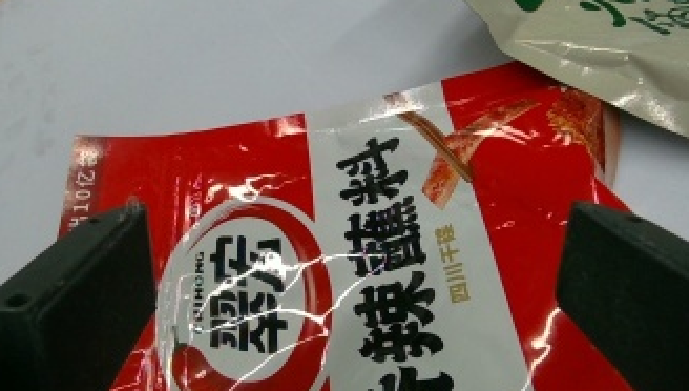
Prompt: Which has the larger distance to the camera, the surface at (82, 87) or the surface at (681, 78)?
Response: the surface at (82, 87)

Prompt: How far from the camera would you say the red seasoning packet located at (364, 291) is?
Response: 0.156 m

Prompt: Please determine how far apart the red seasoning packet located at (364, 291) and the surface at (452, 354) are.
Response: 0.034 m

Prompt: In terms of depth, which comes first from the camera: the surface at (452, 354) or the surface at (450, 133)?
Response: the surface at (452, 354)

Prompt: between the surface at (166, 360) and the surface at (524, 1) which is further from camera
Response: the surface at (524, 1)

Prompt: How far is the surface at (364, 207) from me, looking through this camera?
Response: 0.172 m

Prompt: distance the surface at (450, 133) and the surface at (82, 87)
Response: 0.207 m

